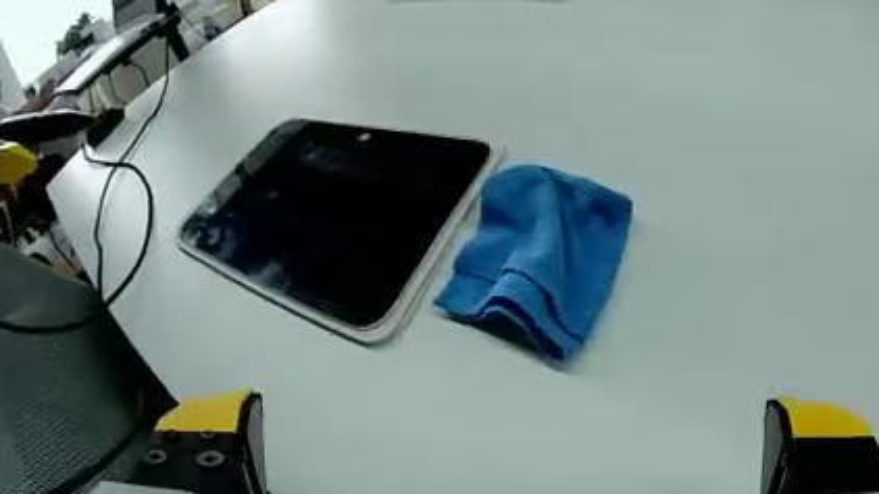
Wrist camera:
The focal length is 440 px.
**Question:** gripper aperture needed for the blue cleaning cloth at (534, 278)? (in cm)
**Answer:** 7.8 centimeters

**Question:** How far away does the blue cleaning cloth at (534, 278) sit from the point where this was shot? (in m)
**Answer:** 0.191 meters

